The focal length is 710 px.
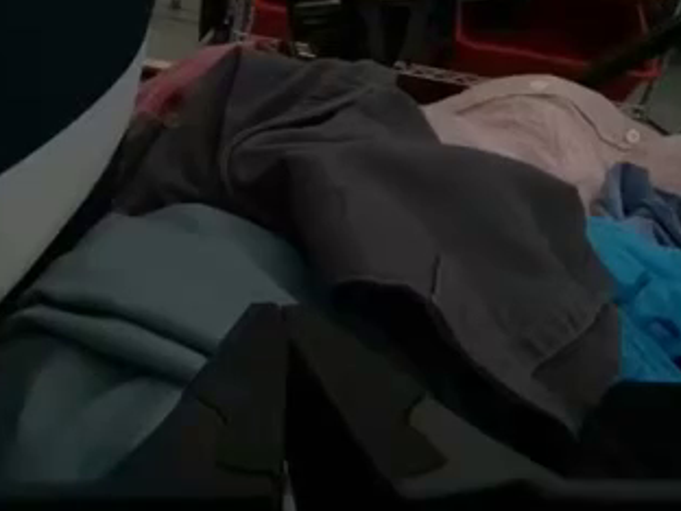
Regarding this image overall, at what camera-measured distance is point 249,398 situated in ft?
0.242

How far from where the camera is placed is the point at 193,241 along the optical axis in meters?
0.275

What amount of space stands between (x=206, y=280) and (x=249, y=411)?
0.590ft

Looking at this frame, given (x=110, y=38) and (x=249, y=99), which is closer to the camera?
(x=110, y=38)

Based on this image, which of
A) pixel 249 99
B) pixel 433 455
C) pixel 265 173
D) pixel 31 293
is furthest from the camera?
pixel 249 99

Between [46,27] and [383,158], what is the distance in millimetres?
170

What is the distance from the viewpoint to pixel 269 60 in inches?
16.66

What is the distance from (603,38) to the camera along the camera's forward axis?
2.044 meters

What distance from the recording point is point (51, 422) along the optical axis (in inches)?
7.59

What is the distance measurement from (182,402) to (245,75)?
1.212 feet

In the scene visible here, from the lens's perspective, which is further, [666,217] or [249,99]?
[666,217]

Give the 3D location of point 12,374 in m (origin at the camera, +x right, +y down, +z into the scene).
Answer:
(-0.103, 0.038, 0.210)

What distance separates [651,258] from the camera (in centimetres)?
46.0

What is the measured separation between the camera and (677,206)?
0.546m

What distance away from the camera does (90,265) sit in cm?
23.8

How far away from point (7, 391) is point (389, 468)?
17.9 centimetres

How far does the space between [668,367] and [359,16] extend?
0.329m

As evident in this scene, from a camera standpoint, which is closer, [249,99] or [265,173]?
[265,173]

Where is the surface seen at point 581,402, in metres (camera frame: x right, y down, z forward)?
(0.093, 0.057, 0.301)

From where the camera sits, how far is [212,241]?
0.281 m

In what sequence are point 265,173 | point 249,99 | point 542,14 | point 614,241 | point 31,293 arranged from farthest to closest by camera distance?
point 542,14 → point 614,241 → point 249,99 → point 265,173 → point 31,293

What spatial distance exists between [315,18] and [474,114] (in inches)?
6.61

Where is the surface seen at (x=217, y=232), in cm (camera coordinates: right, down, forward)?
(-5.2, -1.0, 29.2)
